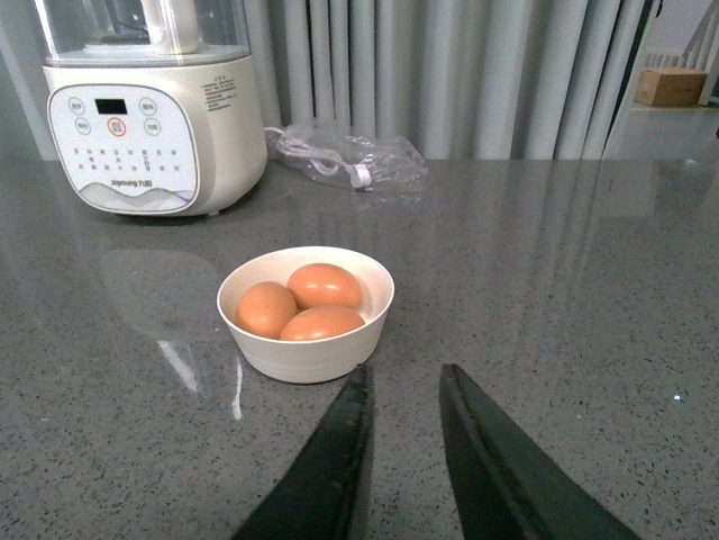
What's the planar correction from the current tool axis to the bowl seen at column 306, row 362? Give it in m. To line the gripper up with the bowl seen at column 306, row 362 in its own frame, it should move 0.041 metres to the left and 0.108 metres down.
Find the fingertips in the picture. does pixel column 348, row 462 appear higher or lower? In the picture, pixel column 348, row 462 appears lower than the fingertips.
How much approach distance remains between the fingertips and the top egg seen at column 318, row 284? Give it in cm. Approx. 19.5 centimetres.
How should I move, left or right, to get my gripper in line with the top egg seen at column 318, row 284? That's left.
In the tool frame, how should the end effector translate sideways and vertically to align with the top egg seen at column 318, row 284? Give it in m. You'd move 0.038 metres to the left and 0.094 metres down.
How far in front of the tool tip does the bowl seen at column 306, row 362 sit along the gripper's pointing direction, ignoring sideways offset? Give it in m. Approx. 0.128 metres.
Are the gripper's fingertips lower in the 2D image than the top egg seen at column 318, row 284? Yes.
